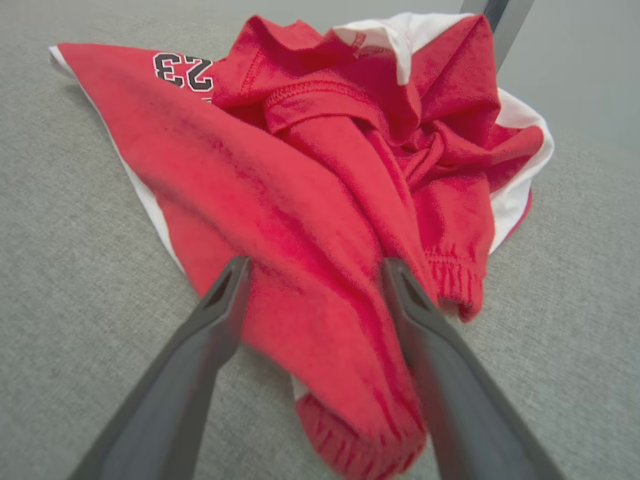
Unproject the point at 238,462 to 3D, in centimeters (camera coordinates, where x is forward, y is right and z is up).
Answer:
(10.1, -2.6, -7.0)

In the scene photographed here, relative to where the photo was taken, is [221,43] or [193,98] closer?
[193,98]

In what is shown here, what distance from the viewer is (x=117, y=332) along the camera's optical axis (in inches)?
4.75

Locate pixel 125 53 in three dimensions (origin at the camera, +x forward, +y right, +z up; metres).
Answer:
(0.197, -0.122, 0.118)

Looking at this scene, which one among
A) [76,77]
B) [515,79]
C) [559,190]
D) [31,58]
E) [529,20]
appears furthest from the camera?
[515,79]

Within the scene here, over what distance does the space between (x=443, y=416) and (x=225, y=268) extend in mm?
67

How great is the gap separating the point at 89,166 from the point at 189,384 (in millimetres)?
161

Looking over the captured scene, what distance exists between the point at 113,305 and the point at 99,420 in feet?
0.137

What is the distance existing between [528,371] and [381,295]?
7.6cm

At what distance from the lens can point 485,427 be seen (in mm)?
60

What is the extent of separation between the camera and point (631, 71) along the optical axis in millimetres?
479

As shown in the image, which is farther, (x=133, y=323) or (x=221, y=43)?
(x=221, y=43)

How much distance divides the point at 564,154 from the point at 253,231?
0.832 feet

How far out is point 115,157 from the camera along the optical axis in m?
0.177

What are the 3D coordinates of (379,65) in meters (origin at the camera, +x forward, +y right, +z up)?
(0.147, 0.026, 0.078)

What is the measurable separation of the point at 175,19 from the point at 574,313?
16.54 inches

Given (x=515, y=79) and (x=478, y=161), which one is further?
(x=515, y=79)

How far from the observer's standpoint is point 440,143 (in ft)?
0.526

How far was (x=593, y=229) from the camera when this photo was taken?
192mm

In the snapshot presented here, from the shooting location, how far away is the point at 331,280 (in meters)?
0.109

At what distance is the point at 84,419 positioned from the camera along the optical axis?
0.104m

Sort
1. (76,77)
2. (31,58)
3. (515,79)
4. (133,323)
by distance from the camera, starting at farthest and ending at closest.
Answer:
(515,79)
(31,58)
(76,77)
(133,323)

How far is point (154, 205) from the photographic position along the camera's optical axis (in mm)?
150
